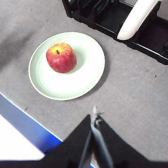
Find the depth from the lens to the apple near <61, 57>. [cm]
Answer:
49.7 cm
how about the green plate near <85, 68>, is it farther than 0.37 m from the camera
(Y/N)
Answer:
Y
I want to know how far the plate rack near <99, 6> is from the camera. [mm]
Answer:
571 mm
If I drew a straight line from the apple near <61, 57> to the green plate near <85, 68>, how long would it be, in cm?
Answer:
8.0 cm
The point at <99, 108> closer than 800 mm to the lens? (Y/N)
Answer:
Y
